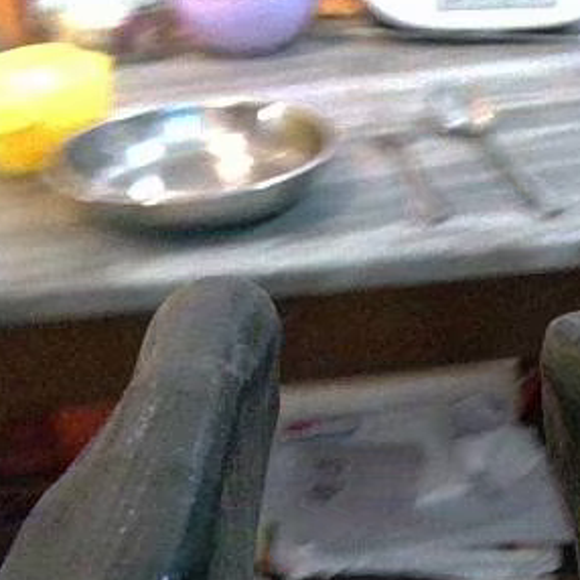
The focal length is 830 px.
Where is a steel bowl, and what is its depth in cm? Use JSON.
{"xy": [183, 159], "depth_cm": 47.1}
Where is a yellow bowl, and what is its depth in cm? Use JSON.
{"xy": [17, 104], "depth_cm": 45.7}
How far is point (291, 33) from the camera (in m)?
0.717
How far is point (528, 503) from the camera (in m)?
0.835
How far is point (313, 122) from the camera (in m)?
0.470
